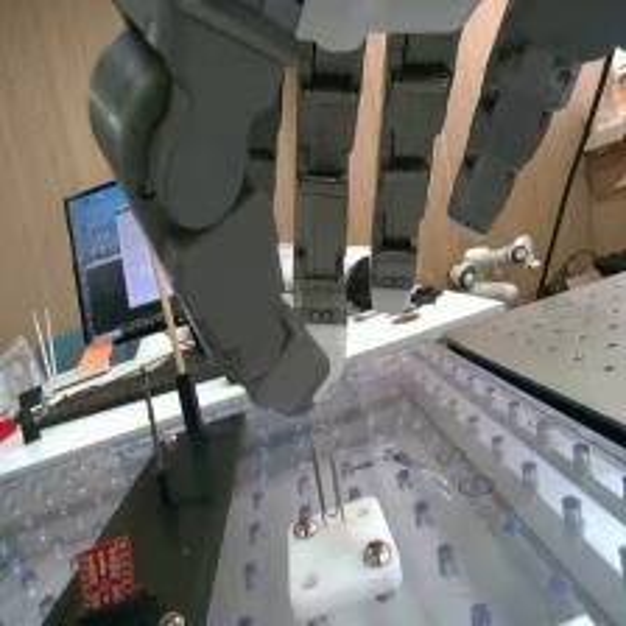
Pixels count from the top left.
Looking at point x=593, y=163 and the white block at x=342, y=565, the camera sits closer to the white block at x=342, y=565.
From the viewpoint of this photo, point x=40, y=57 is 2.56 m away.
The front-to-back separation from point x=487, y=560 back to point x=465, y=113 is 2.49 m.
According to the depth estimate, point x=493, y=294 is 2.50 m from the camera.
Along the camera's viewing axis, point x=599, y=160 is 2.72 m out.
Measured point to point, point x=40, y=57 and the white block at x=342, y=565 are 3.35 m apart.
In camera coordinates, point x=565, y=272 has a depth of 2.82 m.
